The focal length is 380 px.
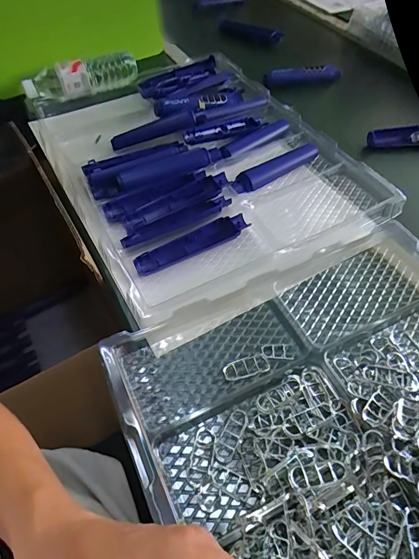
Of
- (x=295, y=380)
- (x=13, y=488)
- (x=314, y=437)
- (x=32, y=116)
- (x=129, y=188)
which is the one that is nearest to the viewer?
(x=13, y=488)

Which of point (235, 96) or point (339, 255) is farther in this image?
point (235, 96)

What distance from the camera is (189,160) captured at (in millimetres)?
607

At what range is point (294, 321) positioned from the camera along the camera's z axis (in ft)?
1.51

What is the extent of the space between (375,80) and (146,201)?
34.47 inches

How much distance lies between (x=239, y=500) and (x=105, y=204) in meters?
0.41

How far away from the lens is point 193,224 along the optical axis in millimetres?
533

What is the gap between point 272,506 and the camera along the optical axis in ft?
1.06

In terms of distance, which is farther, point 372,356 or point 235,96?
point 235,96

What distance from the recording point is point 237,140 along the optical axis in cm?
66.9

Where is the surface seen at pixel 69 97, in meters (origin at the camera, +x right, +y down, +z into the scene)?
(-0.274, -0.358, 0.743)

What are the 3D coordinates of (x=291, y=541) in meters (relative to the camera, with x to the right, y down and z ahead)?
(0.068, 0.218, 0.316)

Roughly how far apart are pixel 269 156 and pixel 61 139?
1.175 feet

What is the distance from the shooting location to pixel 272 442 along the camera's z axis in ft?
1.22

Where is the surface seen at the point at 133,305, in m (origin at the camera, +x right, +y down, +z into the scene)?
(-0.090, 0.031, 0.449)

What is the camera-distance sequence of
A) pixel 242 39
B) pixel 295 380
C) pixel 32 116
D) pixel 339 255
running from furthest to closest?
pixel 242 39 → pixel 32 116 → pixel 339 255 → pixel 295 380

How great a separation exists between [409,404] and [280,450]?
0.14 m

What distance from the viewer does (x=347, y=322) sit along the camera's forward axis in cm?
46.5

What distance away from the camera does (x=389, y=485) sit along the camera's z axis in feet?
1.14

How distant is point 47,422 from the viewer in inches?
21.70

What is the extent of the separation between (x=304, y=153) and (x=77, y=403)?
0.55 meters

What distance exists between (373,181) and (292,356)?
35.0cm

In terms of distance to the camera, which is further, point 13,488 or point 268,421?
point 268,421
